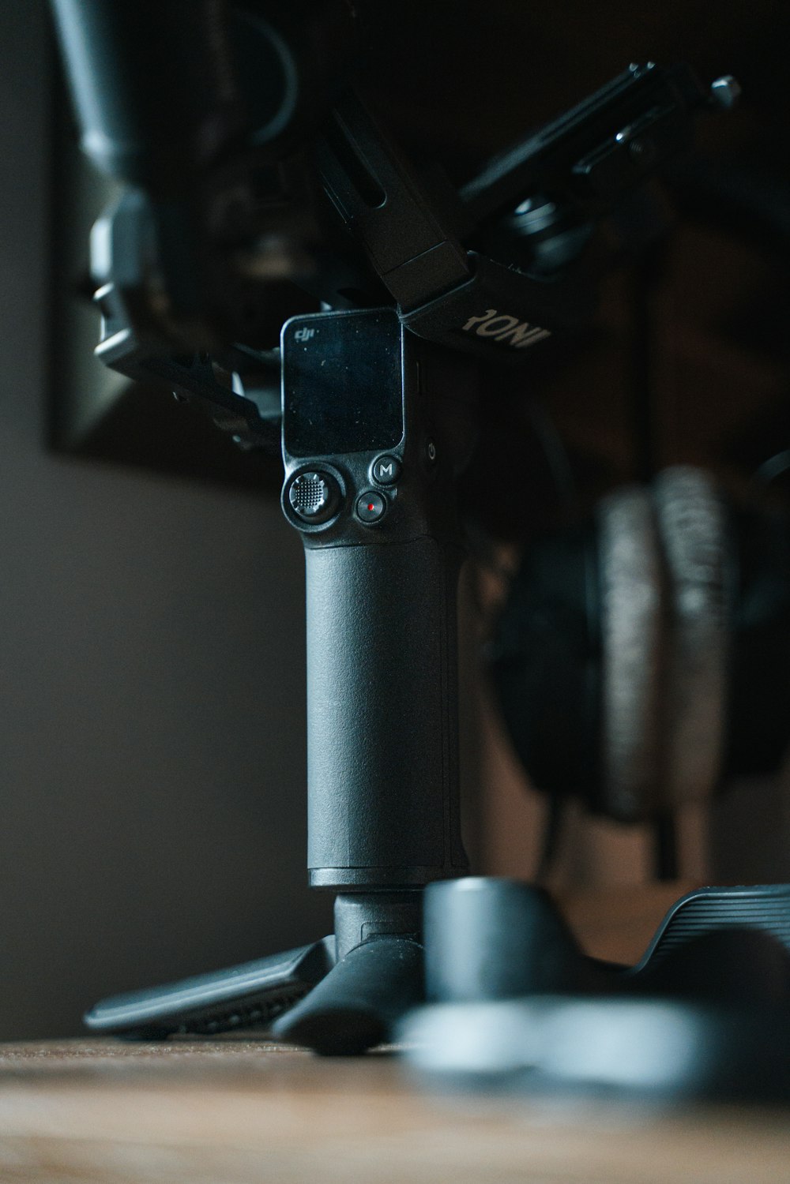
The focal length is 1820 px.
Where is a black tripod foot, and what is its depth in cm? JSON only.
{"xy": [296, 987], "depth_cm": 56.5}
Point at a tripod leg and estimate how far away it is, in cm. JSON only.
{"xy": [216, 997], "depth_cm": 57.6}
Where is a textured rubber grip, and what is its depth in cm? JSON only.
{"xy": [381, 714], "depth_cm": 54.4}
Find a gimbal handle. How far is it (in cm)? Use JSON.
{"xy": [377, 598], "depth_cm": 55.0}
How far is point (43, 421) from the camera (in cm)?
84.2
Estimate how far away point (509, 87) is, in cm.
78.8
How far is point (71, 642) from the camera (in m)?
0.835
